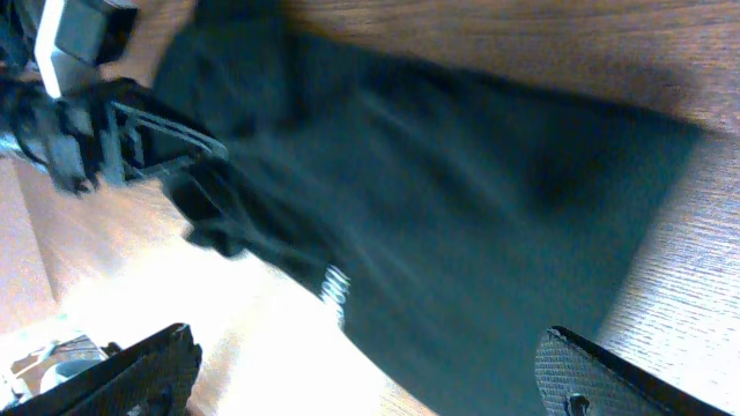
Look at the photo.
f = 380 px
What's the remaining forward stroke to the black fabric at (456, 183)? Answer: 10.4cm ahead.
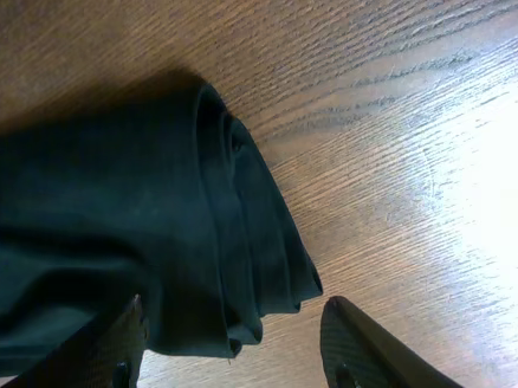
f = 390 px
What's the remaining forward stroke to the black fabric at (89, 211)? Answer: 8.4cm ahead.
